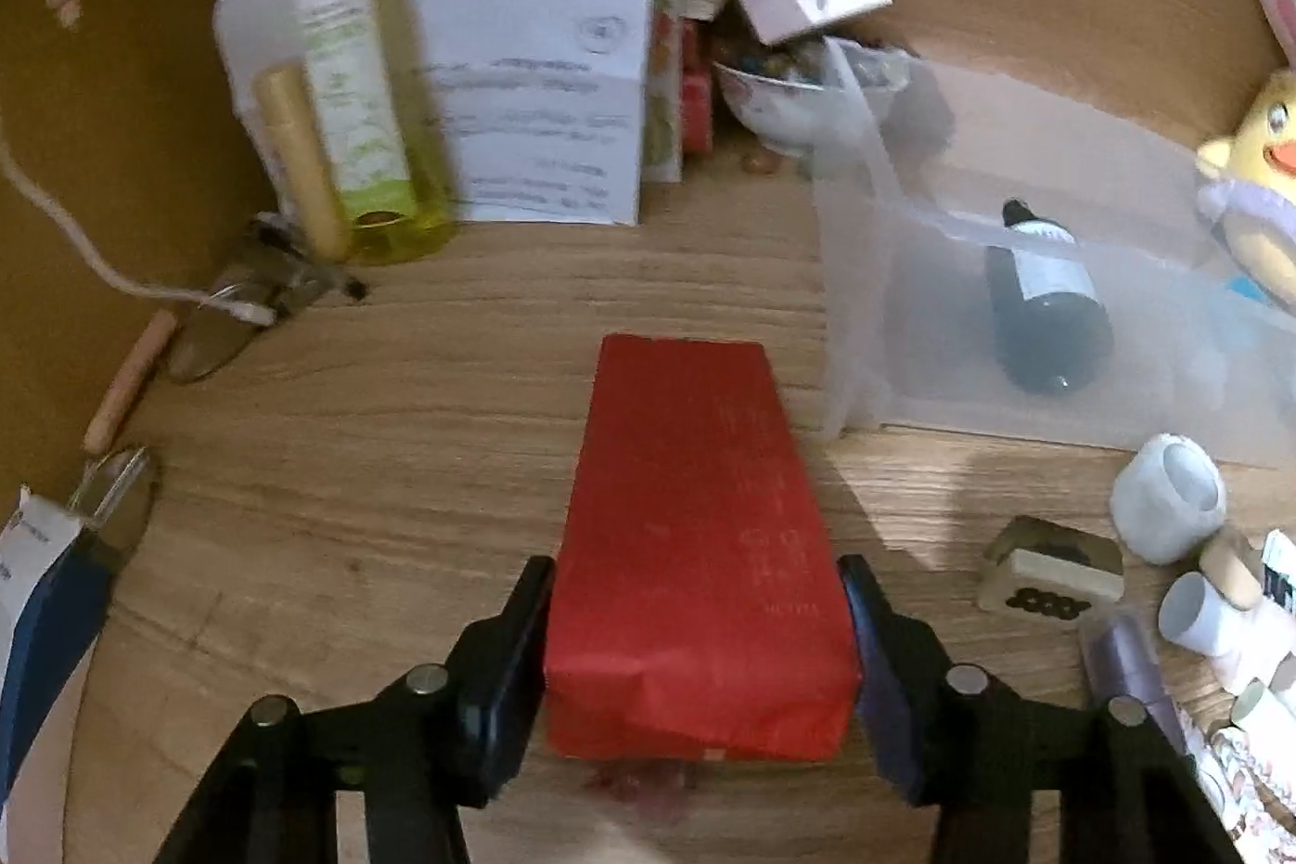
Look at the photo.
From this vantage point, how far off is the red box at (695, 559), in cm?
Roughly 10.4 centimetres.
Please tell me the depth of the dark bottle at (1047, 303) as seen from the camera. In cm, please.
That's 11.8 centimetres.
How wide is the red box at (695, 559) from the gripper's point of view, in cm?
Around 5.3 centimetres, I'd say.
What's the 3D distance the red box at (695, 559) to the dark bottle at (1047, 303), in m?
Looks like 0.102 metres.
